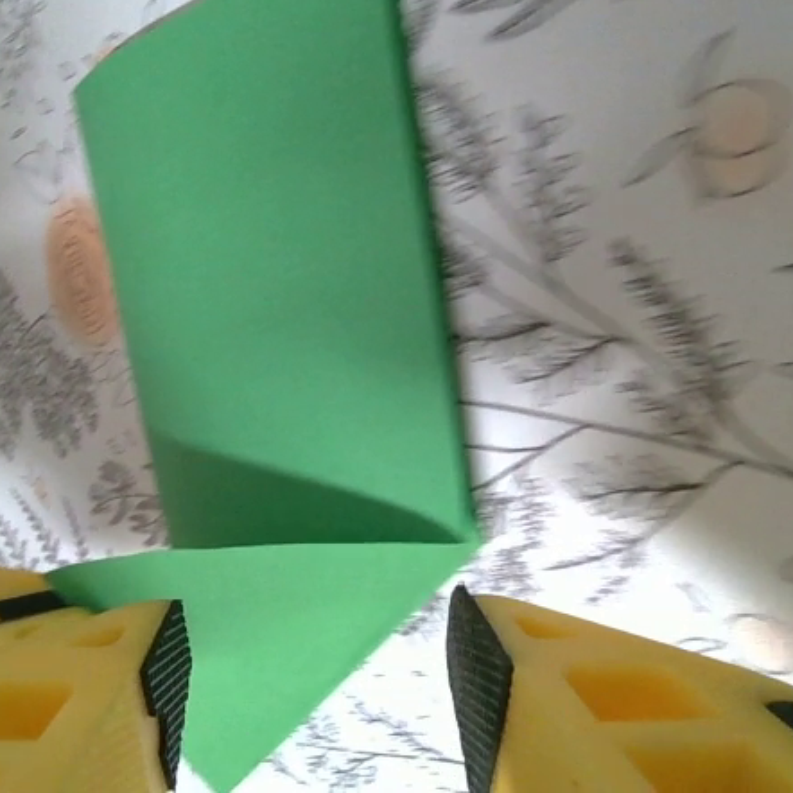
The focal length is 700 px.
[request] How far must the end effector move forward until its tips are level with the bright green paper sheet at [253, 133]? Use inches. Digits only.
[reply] 3
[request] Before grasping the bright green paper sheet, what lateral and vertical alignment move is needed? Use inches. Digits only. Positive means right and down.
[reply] [0, -2]
